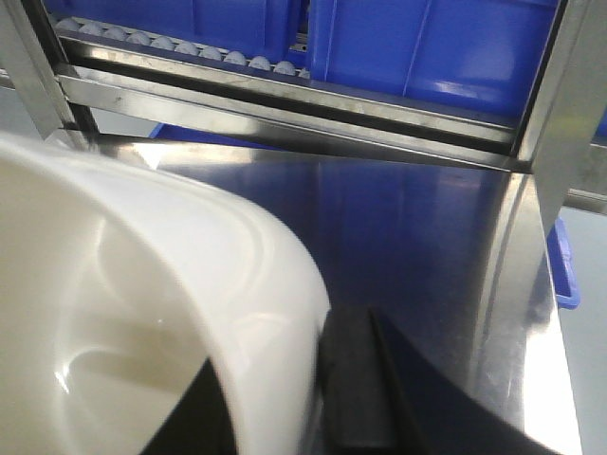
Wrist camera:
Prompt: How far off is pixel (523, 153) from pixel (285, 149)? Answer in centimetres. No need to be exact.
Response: 28cm

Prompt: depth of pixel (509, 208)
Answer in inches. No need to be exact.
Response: 20in

